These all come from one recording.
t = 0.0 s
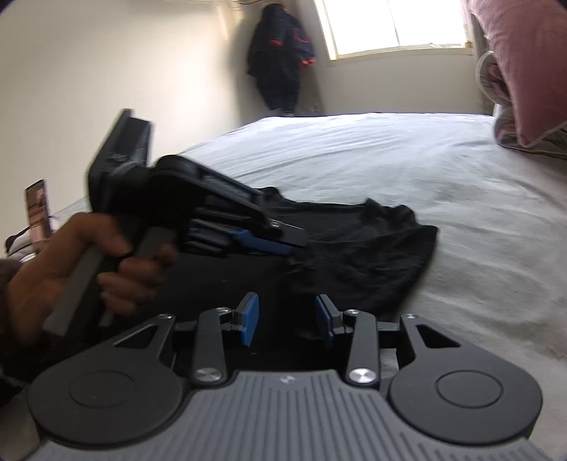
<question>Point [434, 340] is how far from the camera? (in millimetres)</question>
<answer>Approx. 73 millimetres</answer>
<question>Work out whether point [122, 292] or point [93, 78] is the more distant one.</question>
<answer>Point [93, 78]</answer>
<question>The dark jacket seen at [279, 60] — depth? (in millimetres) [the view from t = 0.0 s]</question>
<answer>Approx. 2005 millimetres</answer>
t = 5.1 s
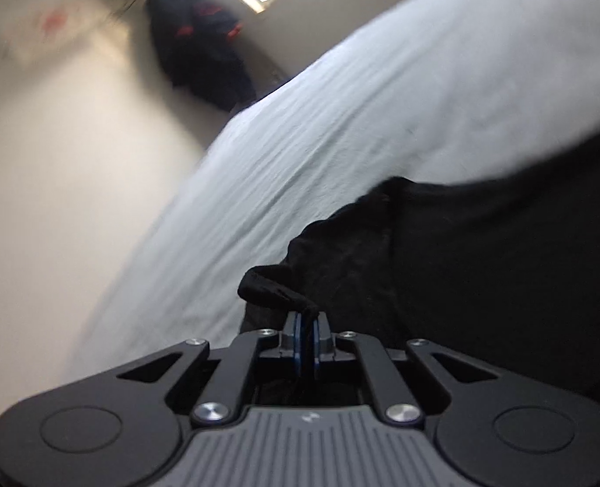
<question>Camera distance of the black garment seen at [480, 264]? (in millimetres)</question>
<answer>Approx. 130 millimetres</answer>
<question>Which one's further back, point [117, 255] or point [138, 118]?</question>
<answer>Point [138, 118]</answer>
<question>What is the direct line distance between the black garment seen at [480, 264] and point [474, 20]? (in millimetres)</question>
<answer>Approx. 421 millimetres</answer>
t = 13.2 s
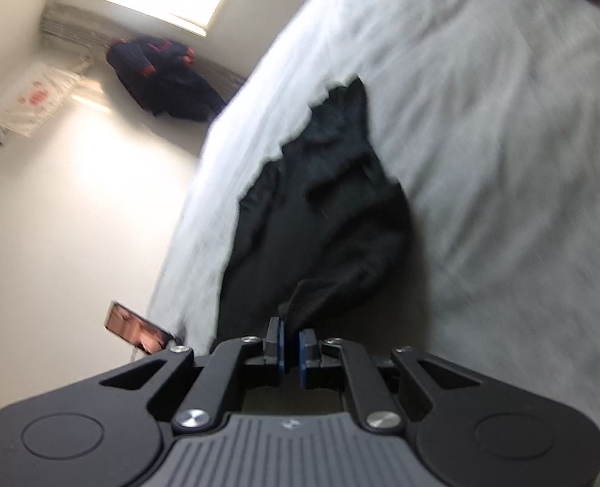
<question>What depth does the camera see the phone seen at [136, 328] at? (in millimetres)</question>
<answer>Approx. 658 millimetres</answer>
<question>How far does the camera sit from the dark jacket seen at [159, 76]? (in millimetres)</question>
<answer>Approx. 2221 millimetres</answer>
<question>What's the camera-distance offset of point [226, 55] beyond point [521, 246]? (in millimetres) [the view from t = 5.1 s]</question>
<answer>Approx. 1815 millimetres</answer>
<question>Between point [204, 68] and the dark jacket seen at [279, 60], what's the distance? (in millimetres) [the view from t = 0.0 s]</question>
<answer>Approx. 679 millimetres</answer>
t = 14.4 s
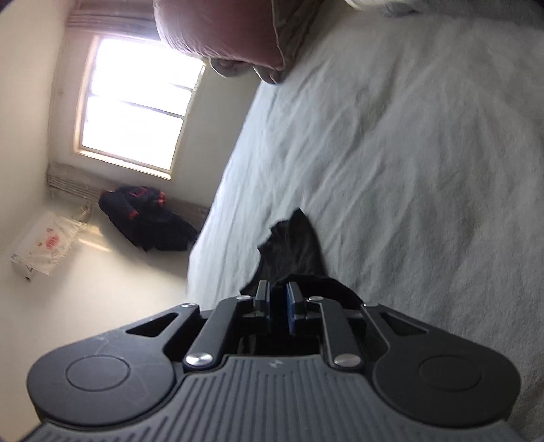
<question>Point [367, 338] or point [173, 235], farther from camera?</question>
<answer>Point [173, 235]</answer>
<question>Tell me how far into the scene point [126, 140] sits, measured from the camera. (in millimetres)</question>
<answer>Approx. 2395 millimetres</answer>
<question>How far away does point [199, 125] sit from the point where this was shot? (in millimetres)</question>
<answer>Approx. 2330 millimetres</answer>
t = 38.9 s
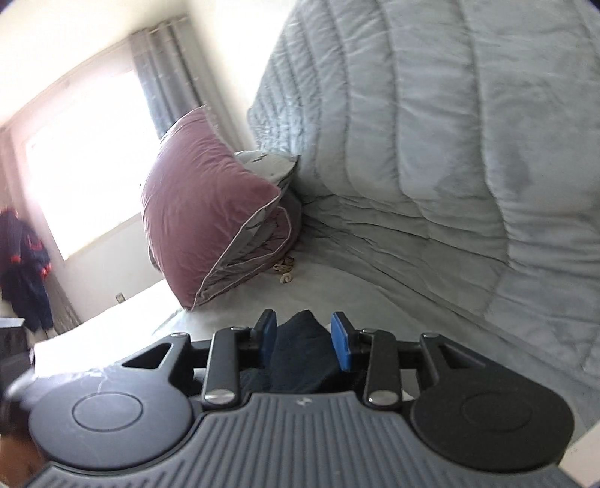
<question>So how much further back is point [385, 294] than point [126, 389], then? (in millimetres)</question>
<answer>Approx. 375 millimetres</answer>
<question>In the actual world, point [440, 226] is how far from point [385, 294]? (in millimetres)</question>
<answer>Approx. 144 millimetres</answer>
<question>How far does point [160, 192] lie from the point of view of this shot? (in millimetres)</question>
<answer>Approx. 683 millimetres</answer>
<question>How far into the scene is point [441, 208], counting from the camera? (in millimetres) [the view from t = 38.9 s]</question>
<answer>Approx. 304 millimetres</answer>
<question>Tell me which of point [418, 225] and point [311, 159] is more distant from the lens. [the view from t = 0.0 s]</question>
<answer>Point [311, 159]</answer>
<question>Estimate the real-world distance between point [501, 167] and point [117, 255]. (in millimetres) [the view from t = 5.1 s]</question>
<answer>Approx. 1809 millimetres</answer>
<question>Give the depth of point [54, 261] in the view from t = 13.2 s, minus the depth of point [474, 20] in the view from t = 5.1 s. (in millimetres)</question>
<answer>1261 millimetres</answer>
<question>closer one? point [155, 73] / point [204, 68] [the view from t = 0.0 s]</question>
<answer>Point [155, 73]</answer>
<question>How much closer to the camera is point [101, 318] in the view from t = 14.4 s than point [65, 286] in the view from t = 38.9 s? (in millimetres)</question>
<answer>367 millimetres</answer>
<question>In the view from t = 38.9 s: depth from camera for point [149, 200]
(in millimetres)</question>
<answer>Approx. 717 millimetres</answer>
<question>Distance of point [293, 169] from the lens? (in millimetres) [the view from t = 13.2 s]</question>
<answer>Approx. 432 millimetres</answer>
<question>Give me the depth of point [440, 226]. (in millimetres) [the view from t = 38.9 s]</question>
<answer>Approx. 339 millimetres</answer>
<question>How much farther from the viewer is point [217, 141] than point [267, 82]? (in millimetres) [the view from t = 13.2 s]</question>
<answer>Approx. 481 millimetres</answer>
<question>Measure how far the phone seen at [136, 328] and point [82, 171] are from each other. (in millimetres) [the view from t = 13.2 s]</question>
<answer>Approx. 1888 millimetres</answer>
